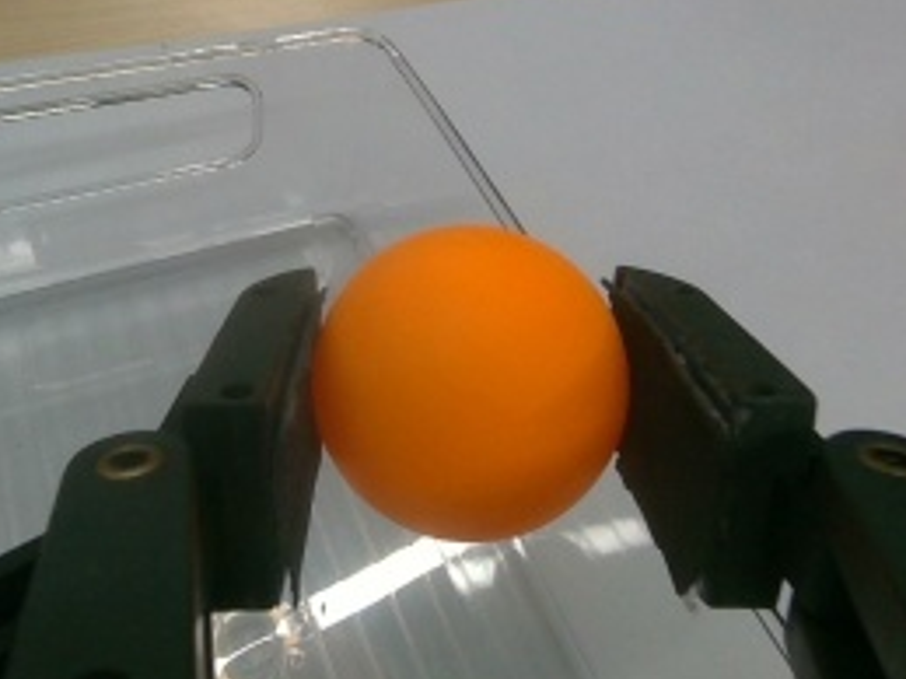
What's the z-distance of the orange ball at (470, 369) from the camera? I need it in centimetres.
About 7.7 cm.

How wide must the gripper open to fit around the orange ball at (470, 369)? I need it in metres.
About 0.035 m.

